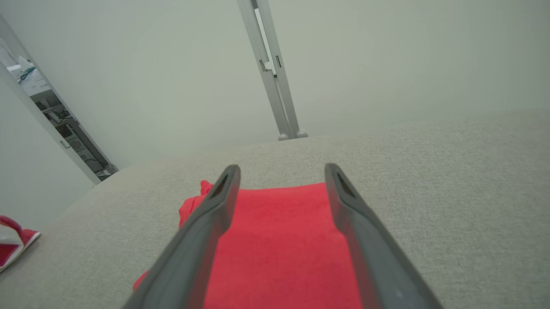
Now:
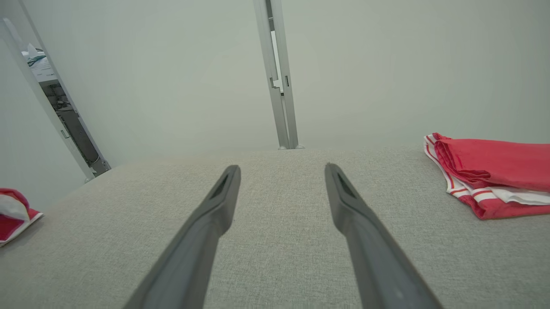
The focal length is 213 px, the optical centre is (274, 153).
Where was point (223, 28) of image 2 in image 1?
[201, 11]
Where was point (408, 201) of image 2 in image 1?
[416, 203]
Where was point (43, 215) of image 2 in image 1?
[40, 235]
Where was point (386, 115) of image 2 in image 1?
[393, 87]
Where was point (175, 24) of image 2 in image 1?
[151, 14]
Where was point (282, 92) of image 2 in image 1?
[274, 74]
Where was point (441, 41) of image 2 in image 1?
out of view
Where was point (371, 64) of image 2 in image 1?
[372, 30]
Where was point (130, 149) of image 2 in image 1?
[133, 151]
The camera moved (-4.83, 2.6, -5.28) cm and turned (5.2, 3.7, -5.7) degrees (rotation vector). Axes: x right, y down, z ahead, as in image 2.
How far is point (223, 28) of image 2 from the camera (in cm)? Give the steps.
Match in image 1: (201, 11)
Lens distortion: small
Corrected for the turn = (201, 11) rotated by (-5.2, -3.7, 5.7) degrees = (203, 28)
Shift in x = 203 - 223 = -20 px
Pixels from centre = 203 - 274 = -71 px
Depth = (focal length · move right - pixels from centre · move ahead) / shift = (213 · (-4.83) - (-71) · (-5.28)) / (-20) = (-1028.79 - 374.88) / (-20) = -1403.67 / (-20) = 70.2 cm
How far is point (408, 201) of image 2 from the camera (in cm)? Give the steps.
Match in image 1: (416, 203)
Lens distortion: small
Corrected for the turn = (416, 203) rotated by (-5.2, -3.7, 5.7) degrees = (394, 235)
Shift in y = 235 - 201 = 34 px
Pixels from centre = 235 - 153 = 82 px
Depth = (focal length · move down - pixels from centre · move ahead) / shift = (213 · 2.6 - 82 · (-5.28)) / 34 = (553.8 - (-432.96)) / 34 = 986.76 / 34 = 29.0 cm
